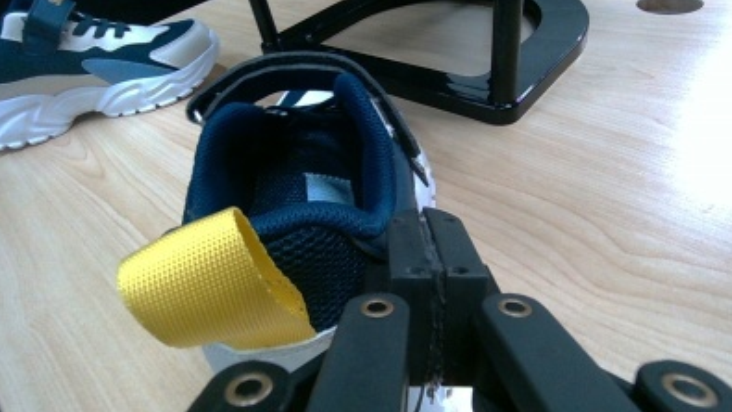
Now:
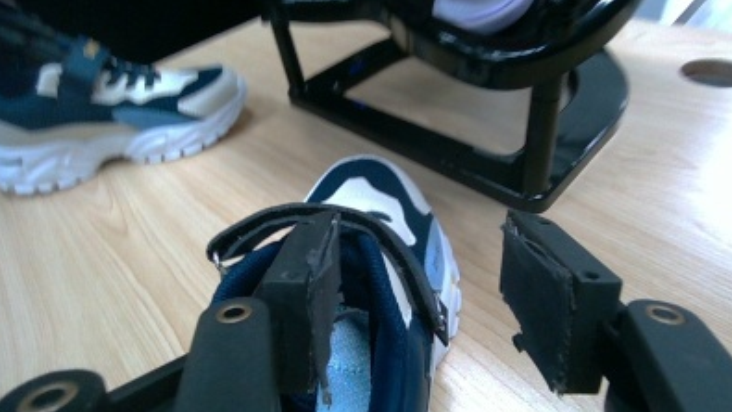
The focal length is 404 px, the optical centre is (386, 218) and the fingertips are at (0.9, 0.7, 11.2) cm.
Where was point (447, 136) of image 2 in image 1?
[420, 66]
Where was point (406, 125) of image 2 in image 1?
[380, 61]
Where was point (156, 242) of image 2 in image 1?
[135, 180]
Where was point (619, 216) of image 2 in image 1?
[585, 119]
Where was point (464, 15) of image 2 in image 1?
out of view
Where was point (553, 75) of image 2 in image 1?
out of view
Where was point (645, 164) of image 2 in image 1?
[607, 78]
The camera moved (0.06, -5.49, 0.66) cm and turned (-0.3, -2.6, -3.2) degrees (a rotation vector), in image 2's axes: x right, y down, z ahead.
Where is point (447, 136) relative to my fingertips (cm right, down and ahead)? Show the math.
In image 1: (420, 66)
Lens distortion: small
With the camera's turn undone = (420, 66) rotated by (0.3, 2.6, 3.2) degrees = (447, 65)
Disparity in y = 65 − 136 = -71 px
Pixels from centre = 65 − 218 = -153 px
Depth = (focal length × move down − pixels from centre × move ahead) ÷ disparity = (404 × (-5.49) − (-153) × 0.66) ÷ (-71) = (-2217.96 − (-100.98)) ÷ (-71) = -2116.98 ÷ (-71) = 29.8 cm
Right of the camera = (x − centre x) × depth ÷ focal length = (447 − 386) × 29.8 ÷ 404 = 4.5 cm
Down from the camera = (y − centre y) × depth ÷ focal length = (136 − 218) × 29.8 ÷ 404 = -6.0 cm
From the fingertips = (right, down, depth) − fingertips = (4.5, -6.0, 29.8) − (0.9, 0.7, 11.2) = (3.6, -6.7, 18.6) cm
Would closing now pinch that exact spot? no
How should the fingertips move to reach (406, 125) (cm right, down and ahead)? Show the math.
In image 1: (380, 61)
Lens distortion: small
With the camera's turn undone = (380, 61) rotated by (0.3, 2.6, 3.2) degrees = (407, 59)
Disparity in y = 59 − 125 = -66 px
Pixels from centre = 59 − 218 = -159 px
Depth = (focal length × move down − pixels from centre × move ahead) ÷ disparity = (404 × (-5.49) − (-159) × 0.66) ÷ (-66) = (-2217.96 − (-104.94)) ÷ (-66) = -2113.02 ÷ (-66) = 32.0 cm
Right of the camera = (x − centre x) × depth ÷ focal length = (406 − 386) × 32.0 ÷ 404 = 1.6 cm
Down from the camera = (y − centre y) × depth ÷ focal length = (125 − 218) × 32.0 ÷ 404 = -7.4 cm
From the fingertips = (right, down, depth) − fingertips = (1.6, -7.4, 32.0) − (0.9, 0.7, 11.2) = (0.7, -8.1, 20.8) cm
Would closing now pinch that exact spot? no
